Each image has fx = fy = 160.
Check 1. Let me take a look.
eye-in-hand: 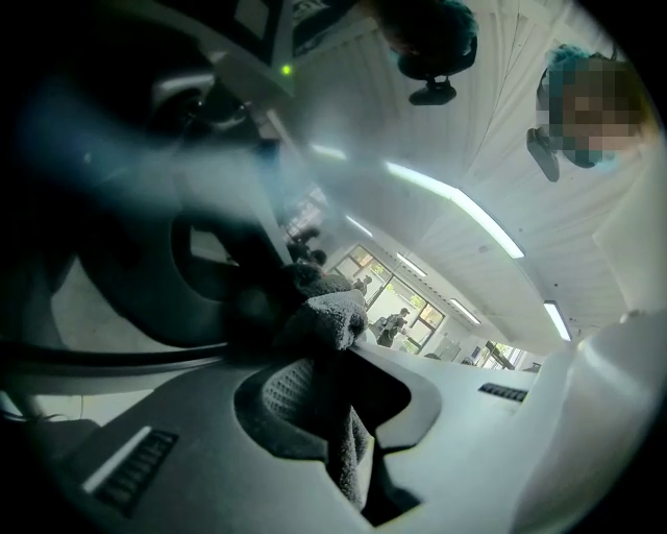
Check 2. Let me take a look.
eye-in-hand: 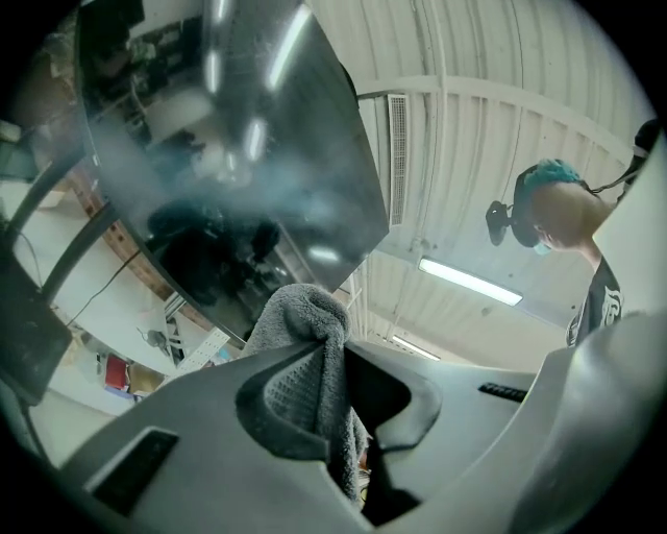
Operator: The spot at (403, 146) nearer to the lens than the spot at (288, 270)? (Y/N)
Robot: N
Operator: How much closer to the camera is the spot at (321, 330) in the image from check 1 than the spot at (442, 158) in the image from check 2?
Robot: 89.7 cm
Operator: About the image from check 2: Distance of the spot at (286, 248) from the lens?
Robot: 39.3 cm
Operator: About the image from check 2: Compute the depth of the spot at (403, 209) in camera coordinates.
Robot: 158.1 cm
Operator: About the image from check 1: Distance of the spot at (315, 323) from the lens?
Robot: 10.1 cm
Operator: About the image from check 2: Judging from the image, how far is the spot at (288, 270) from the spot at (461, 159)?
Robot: 175.5 cm
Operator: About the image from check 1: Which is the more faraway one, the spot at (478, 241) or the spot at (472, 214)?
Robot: the spot at (478, 241)
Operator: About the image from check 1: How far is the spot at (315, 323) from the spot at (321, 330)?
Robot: 0.6 cm
